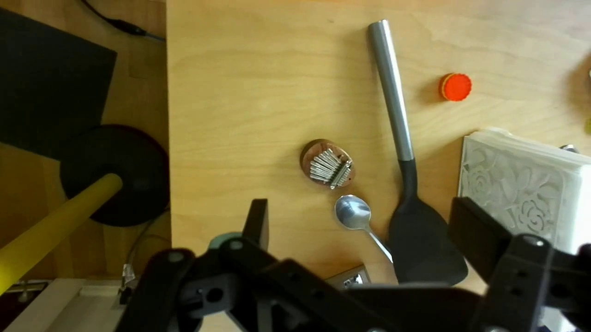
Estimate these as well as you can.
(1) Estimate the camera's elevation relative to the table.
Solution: 398mm
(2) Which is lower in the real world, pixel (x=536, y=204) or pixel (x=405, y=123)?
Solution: Pixel (x=405, y=123)
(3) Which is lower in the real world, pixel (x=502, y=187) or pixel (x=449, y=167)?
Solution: Pixel (x=449, y=167)
